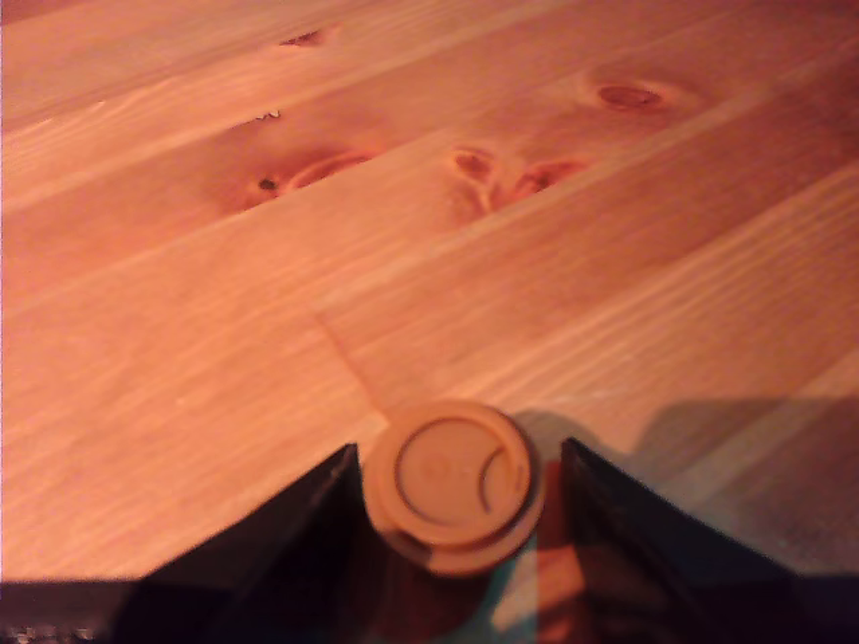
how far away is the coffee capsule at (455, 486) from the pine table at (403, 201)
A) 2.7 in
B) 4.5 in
B
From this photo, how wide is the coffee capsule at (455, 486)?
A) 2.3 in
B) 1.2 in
B
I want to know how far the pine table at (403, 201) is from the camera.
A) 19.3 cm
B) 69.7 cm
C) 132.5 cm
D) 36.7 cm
A
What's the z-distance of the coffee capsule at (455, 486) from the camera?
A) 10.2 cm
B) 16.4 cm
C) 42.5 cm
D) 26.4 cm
A
